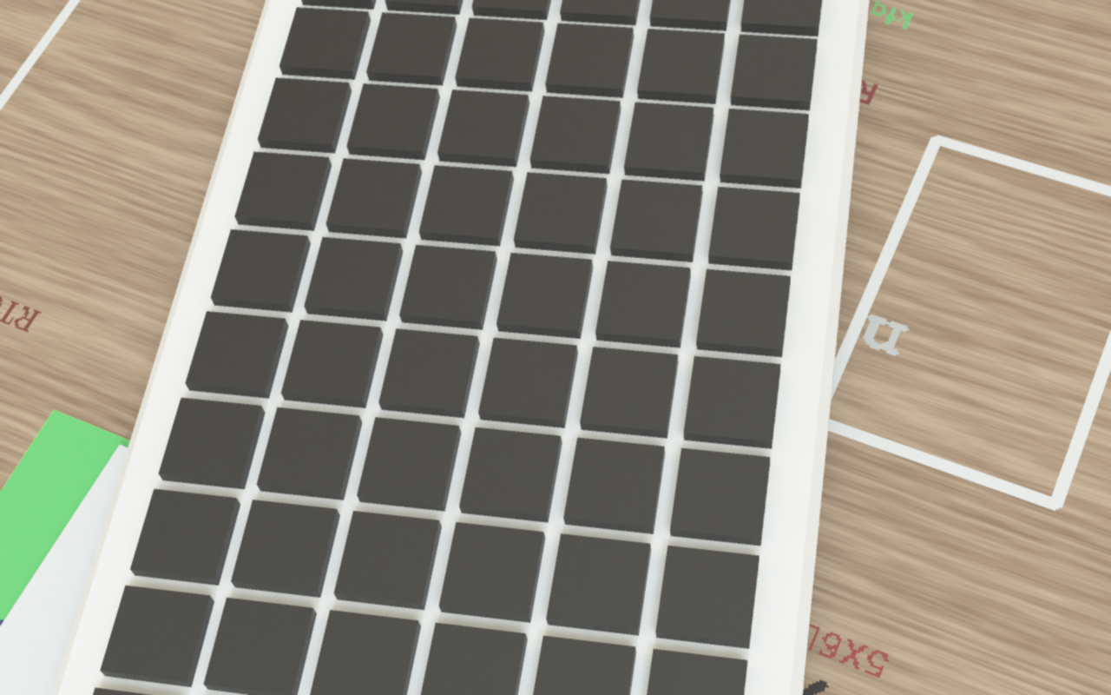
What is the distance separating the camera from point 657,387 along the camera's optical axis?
0.319 metres

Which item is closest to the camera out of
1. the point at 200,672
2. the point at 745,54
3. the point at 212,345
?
the point at 200,672

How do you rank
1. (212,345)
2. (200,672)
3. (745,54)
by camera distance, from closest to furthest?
1. (200,672)
2. (212,345)
3. (745,54)

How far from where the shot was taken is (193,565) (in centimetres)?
31.1

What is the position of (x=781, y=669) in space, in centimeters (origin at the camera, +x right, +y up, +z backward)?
(3.8, -5.4, -29.4)

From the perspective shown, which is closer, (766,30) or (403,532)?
(403,532)

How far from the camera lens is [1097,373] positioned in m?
0.333

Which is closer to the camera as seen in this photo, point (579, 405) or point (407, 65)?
point (579, 405)

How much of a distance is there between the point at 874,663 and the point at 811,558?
0.023m

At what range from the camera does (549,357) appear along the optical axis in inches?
12.79

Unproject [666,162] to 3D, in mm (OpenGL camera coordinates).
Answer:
(22, 36, -344)

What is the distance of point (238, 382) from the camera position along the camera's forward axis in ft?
1.079

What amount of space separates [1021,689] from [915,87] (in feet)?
0.436

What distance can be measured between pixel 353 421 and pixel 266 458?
0.056 feet

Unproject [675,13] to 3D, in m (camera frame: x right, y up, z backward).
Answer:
(0.025, 0.069, -0.362)

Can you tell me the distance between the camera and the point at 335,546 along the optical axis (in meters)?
0.314

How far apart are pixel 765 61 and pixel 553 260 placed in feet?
0.205

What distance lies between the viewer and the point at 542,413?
319mm

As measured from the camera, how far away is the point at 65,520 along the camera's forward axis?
1.116ft

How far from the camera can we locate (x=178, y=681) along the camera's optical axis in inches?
11.85

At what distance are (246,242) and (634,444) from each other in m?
0.090
